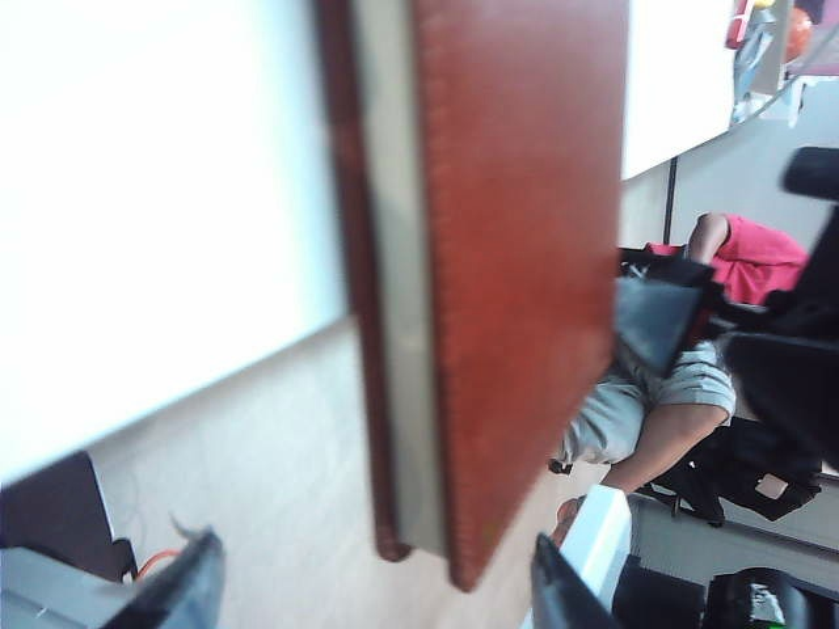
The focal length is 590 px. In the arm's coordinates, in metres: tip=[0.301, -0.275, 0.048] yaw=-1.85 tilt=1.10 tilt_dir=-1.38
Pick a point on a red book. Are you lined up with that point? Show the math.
Red book: at (525, 262)
Going straight down, the gripper lands at: (278, 524)
Offset right in the image ≈ 0.050 m
Offset up in the image ≈ 0.048 m
Image right, in the arm's axes = (cos(yaw), sin(yaw)) = (cos(-1.85), sin(-1.85)) = (-0.276, -0.961)
Image up, in the arm's axes = (-sin(yaw), cos(yaw)) = (0.961, -0.276)
Move = offset right × image right + offset up × image up = 0.050 × (-0.276, -0.961) + 0.048 × (0.961, -0.276) = (0.032, -0.061) m
Goal = tip + move = (0.301, -0.275) + (0.032, -0.061) = (0.333, -0.336) m
Length of the move = √(0.032² + (-0.061)²) = 0.069 m
Lined up (within 0.02 m)? 0.069 ≥ 0.02, so no
